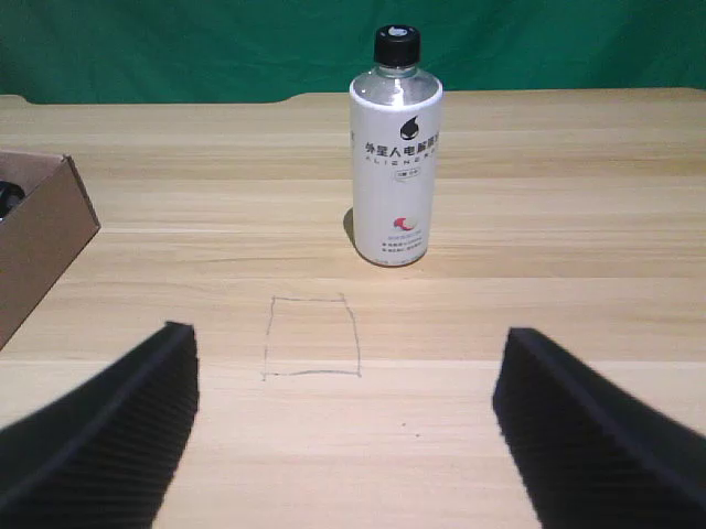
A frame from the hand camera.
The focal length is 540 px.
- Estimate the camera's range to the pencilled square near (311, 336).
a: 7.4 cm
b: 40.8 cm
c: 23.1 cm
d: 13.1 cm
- b: 40.8 cm
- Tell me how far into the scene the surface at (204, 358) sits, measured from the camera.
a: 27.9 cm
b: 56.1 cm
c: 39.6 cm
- c: 39.6 cm
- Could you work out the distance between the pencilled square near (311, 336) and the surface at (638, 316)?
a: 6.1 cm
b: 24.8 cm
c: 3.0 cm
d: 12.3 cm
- b: 24.8 cm
